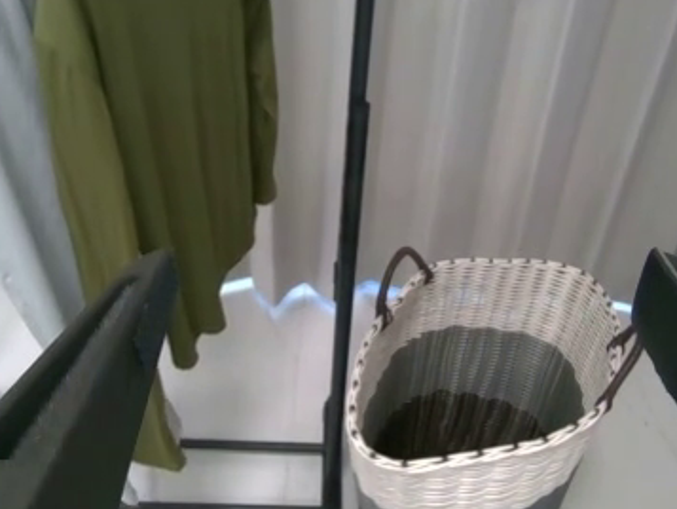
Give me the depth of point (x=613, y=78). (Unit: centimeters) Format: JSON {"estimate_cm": 132.8}
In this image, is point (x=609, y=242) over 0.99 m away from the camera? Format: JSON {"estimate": true}
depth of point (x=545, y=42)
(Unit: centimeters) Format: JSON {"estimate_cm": 127.5}
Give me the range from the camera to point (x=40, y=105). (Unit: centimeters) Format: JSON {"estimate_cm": 56.9}
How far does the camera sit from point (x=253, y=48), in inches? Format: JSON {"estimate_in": 33.5}
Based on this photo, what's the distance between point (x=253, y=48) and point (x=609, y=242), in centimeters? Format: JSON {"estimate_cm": 112.9}
